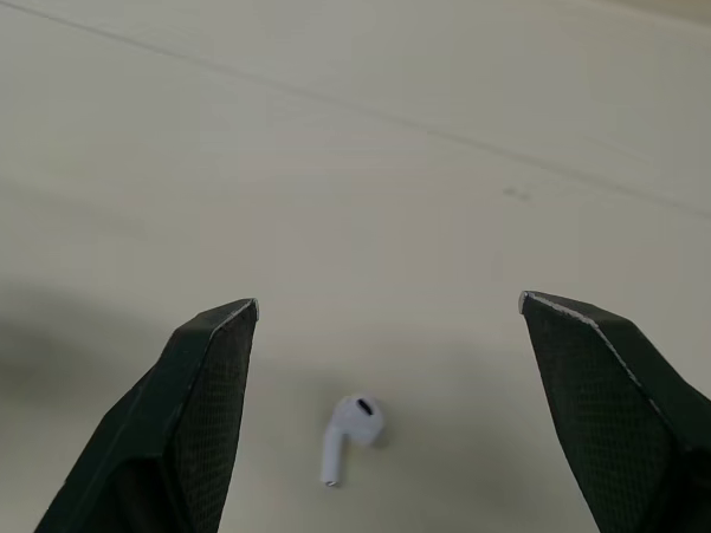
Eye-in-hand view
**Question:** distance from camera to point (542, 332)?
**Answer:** 9.3 centimeters.

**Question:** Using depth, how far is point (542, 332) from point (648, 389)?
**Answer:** 3.1 centimeters.

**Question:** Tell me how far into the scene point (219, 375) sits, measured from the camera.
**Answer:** 7.5 centimeters.

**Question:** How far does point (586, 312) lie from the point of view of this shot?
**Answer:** 7.9 centimeters.

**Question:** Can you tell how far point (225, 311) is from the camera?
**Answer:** 9.2 centimeters.

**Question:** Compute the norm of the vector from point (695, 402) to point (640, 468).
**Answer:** 1.1 centimeters.

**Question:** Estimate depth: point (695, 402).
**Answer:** 6.1 centimeters.

